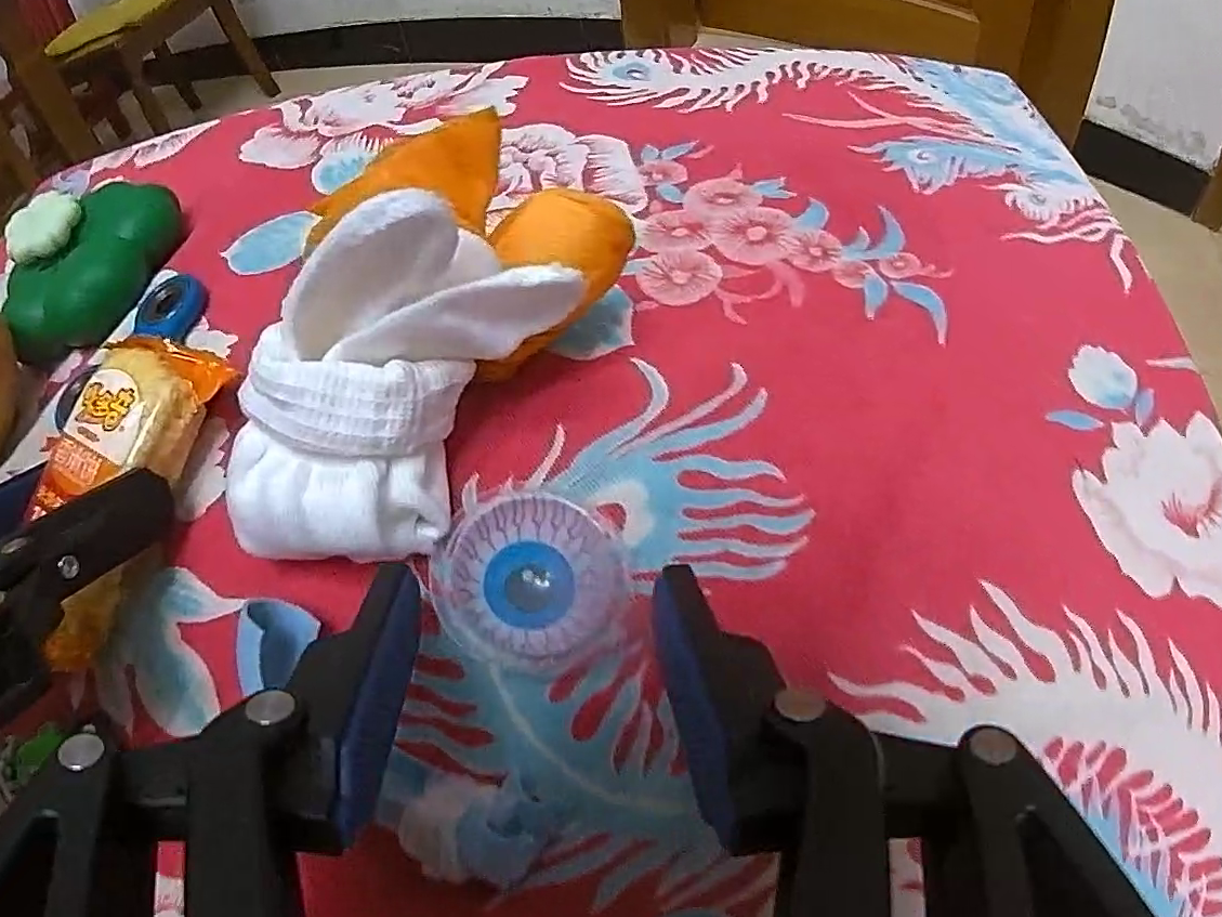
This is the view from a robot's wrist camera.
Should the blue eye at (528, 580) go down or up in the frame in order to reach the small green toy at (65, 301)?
up

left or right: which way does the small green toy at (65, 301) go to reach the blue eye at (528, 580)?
right

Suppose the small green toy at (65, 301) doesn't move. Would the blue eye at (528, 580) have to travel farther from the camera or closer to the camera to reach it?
farther

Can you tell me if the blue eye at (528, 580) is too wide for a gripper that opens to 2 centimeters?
yes

